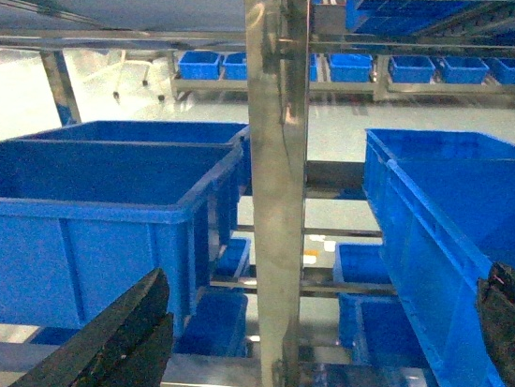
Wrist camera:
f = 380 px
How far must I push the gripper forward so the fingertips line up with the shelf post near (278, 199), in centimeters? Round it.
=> 16 cm.
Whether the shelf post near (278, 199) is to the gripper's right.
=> No.
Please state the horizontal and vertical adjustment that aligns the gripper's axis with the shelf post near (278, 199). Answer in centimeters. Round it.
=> 2 cm to the left and 7 cm down.
